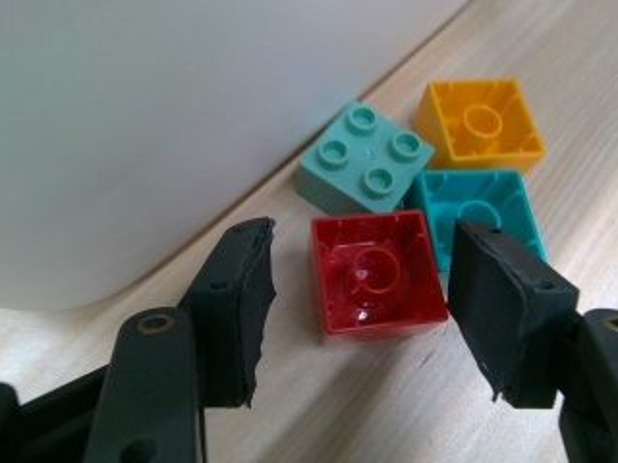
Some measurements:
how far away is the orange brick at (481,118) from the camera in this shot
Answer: 13.7 centimetres
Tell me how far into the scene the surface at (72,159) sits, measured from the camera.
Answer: 7.1 centimetres
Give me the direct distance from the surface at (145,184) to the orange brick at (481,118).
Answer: 10.7 centimetres
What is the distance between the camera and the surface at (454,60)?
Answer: 17.2 centimetres
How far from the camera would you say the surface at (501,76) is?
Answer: 17.1 centimetres
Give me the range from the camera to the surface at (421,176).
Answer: 12.3 centimetres
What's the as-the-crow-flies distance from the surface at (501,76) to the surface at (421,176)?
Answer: 8.3 centimetres
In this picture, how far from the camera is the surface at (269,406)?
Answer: 11.5 centimetres
